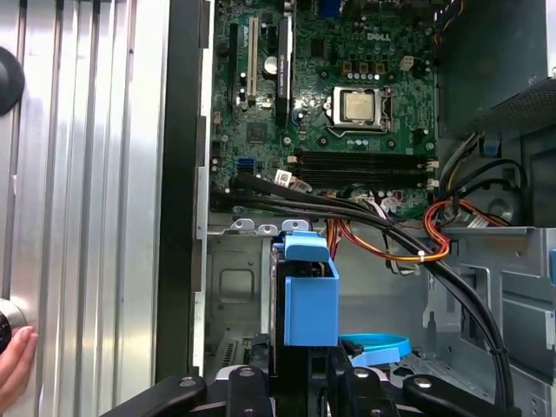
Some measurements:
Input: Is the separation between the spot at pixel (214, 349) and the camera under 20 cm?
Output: No
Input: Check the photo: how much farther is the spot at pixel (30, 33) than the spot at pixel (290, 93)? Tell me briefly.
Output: It's 7.5 cm deeper.
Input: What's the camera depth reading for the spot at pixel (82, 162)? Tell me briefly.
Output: Around 37.3 cm.
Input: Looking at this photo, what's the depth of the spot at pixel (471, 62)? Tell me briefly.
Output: Maybe 32.8 cm.
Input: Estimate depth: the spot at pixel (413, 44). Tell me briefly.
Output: Its depth is about 38.3 cm.
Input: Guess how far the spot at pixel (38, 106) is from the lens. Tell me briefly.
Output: The depth is 37.4 cm.
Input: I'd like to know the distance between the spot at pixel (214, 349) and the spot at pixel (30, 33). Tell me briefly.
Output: The distance is about 40.2 cm.
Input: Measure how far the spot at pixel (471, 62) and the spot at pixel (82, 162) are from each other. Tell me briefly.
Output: About 41.2 cm.
